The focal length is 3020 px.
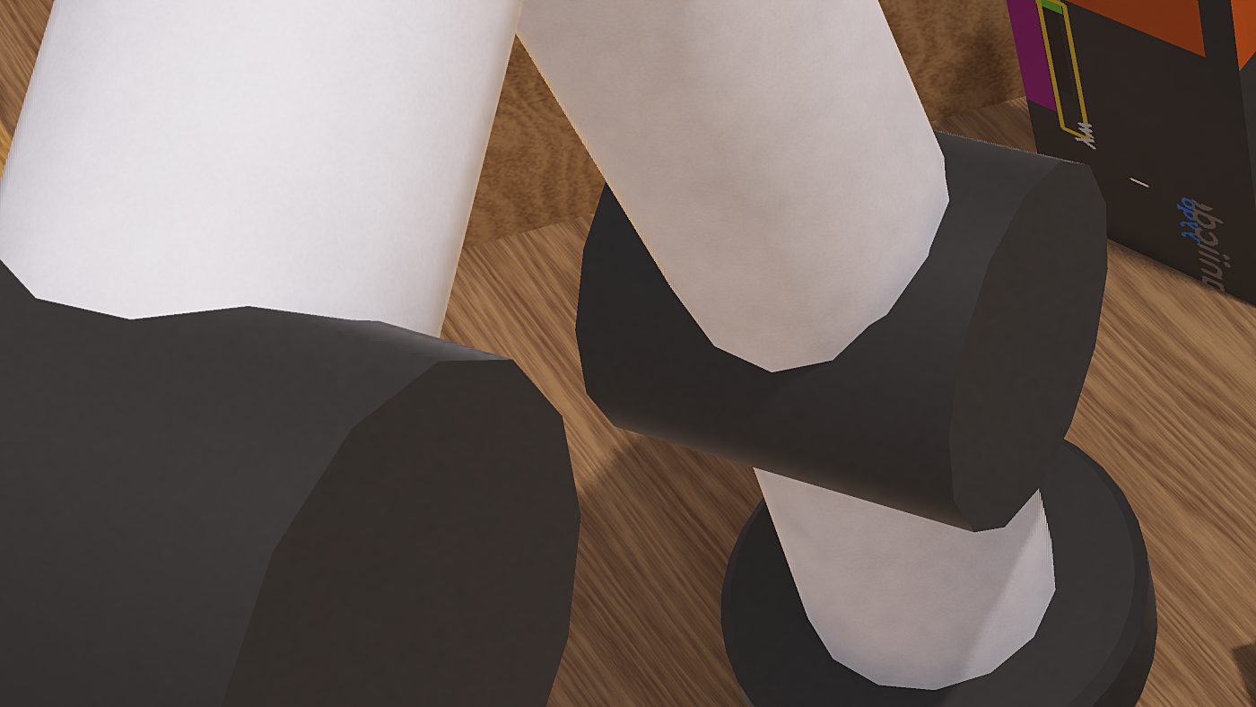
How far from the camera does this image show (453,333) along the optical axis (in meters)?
1.118

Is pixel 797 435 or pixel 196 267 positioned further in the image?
pixel 797 435

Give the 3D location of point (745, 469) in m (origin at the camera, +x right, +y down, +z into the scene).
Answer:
(0.041, 0.040, 1.050)

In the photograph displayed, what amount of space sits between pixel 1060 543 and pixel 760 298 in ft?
0.751

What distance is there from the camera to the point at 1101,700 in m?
0.930

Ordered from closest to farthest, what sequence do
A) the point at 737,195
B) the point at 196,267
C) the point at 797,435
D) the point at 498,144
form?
1. the point at 196,267
2. the point at 737,195
3. the point at 797,435
4. the point at 498,144

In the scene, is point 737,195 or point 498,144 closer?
point 737,195

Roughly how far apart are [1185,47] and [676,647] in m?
0.259

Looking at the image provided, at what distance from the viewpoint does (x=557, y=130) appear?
1.100 metres

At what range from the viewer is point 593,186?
112.5 centimetres

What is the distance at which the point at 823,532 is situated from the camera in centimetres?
87.9

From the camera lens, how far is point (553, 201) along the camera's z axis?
1.129 metres

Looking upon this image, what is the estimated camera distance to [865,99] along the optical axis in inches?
28.60

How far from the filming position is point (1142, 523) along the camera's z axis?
0.998 m

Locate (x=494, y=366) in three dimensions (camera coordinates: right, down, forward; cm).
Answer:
(-2.2, 0.2, 48.9)

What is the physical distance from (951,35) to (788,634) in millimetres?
249

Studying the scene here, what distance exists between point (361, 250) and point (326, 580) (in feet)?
0.219

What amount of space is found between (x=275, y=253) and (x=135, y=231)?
23mm

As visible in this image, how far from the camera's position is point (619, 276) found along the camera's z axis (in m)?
0.824

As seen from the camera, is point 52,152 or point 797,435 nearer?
point 52,152

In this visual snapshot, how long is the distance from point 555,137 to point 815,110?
1.305 ft

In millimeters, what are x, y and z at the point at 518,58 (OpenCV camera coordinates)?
(-39, -104, 1069)

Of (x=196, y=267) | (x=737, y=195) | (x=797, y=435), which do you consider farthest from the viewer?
(x=797, y=435)
